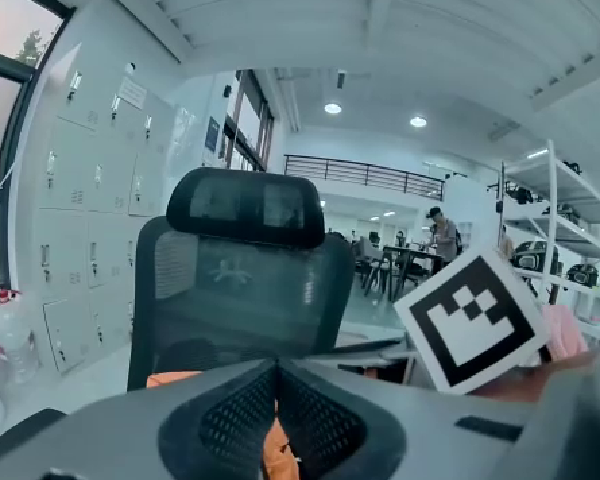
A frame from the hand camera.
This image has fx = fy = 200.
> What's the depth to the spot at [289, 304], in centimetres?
46.3 cm
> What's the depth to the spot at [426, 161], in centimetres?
607.2 cm
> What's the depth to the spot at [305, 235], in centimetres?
46.4 cm
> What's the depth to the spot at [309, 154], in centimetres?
608.0 cm
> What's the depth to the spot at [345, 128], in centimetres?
621.0 cm
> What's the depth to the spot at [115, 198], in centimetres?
96.8 cm
